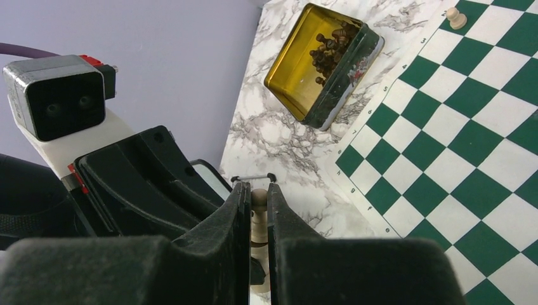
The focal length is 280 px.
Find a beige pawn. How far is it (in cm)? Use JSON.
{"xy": [456, 17], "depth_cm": 31.1}
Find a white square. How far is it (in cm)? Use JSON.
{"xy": [509, 165], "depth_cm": 25.8}
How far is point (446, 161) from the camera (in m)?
0.302
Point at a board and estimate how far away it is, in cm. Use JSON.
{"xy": [432, 164], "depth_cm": 31.3}
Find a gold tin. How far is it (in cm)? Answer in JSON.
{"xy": [314, 23], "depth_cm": 52.0}
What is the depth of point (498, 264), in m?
0.248
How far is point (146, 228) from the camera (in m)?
0.172
